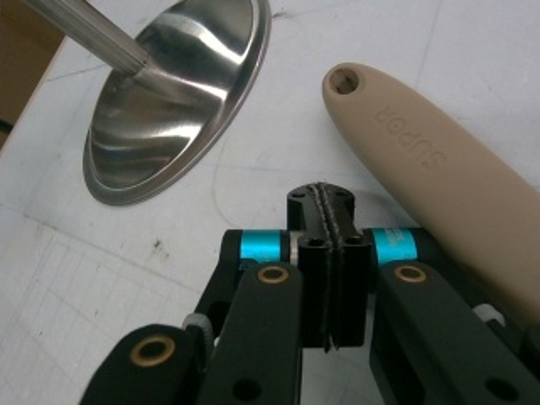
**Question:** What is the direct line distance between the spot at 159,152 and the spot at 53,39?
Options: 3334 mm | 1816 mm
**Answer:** 1816 mm

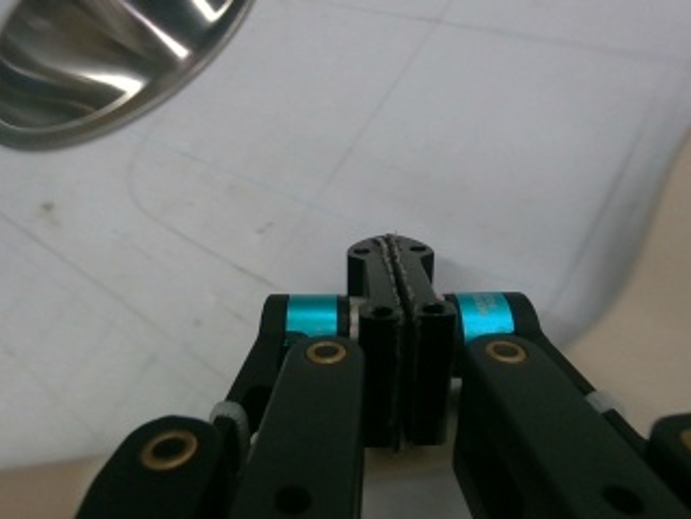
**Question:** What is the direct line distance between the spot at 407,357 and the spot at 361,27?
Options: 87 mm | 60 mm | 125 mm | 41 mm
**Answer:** 125 mm

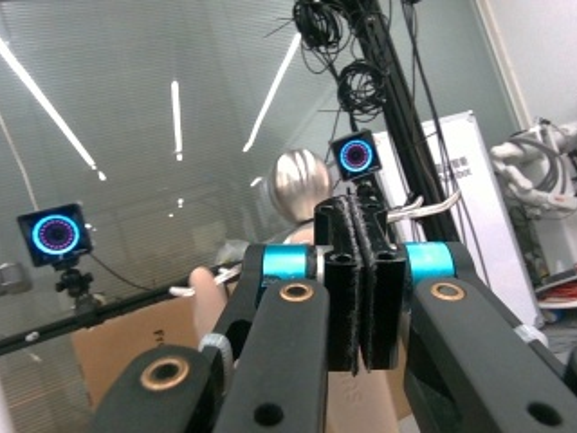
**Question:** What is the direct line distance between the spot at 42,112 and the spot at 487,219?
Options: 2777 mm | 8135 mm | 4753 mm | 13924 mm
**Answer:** 2777 mm

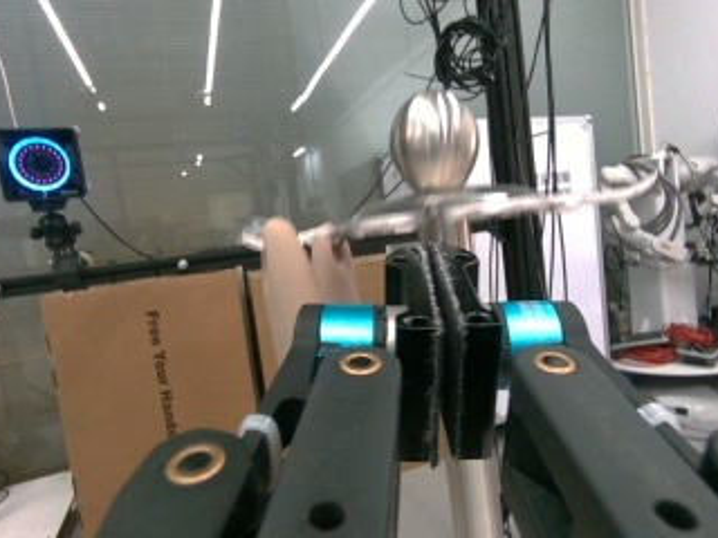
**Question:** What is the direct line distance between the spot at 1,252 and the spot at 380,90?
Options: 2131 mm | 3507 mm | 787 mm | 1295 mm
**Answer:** 2131 mm

